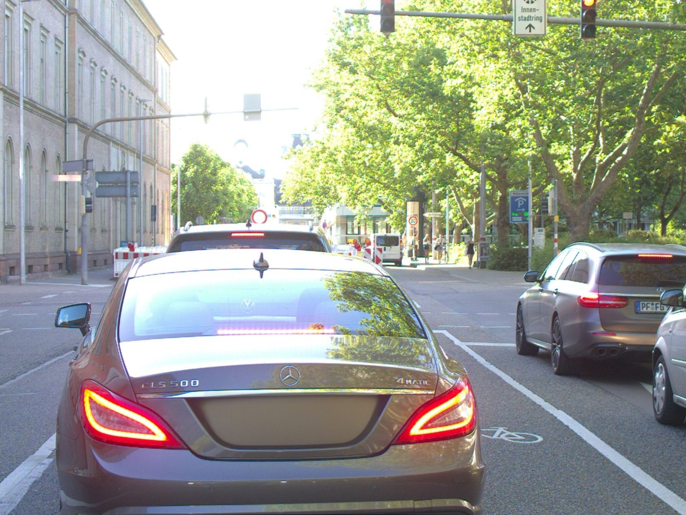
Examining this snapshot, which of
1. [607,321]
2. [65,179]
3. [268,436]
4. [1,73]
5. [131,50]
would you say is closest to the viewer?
[268,436]

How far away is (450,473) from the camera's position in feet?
18.6

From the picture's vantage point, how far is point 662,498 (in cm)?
867

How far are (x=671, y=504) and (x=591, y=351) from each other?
701 centimetres

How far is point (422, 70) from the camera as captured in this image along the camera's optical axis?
71071mm

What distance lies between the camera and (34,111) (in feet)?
146

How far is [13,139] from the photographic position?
44241mm

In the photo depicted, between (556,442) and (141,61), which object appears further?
(141,61)

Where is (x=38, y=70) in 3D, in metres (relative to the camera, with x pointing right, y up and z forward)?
(-10.25, 6.26, 49.29)

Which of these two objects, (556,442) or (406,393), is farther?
(556,442)

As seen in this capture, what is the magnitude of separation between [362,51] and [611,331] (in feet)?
184

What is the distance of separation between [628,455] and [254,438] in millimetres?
5359

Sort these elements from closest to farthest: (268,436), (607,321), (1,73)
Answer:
1. (268,436)
2. (607,321)
3. (1,73)

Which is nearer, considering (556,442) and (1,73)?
(556,442)

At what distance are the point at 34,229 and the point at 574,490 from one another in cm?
3712

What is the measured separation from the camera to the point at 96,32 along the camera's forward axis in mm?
58850

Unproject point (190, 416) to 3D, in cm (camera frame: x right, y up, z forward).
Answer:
(-59, -61, 567)

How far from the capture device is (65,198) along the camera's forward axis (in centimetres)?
5346

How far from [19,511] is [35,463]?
1.62m

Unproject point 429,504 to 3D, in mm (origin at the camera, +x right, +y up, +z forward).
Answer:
(334, -947, 5680)

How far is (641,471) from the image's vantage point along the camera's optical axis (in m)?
9.68

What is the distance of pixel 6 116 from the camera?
1736 inches

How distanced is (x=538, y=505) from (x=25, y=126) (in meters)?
39.9
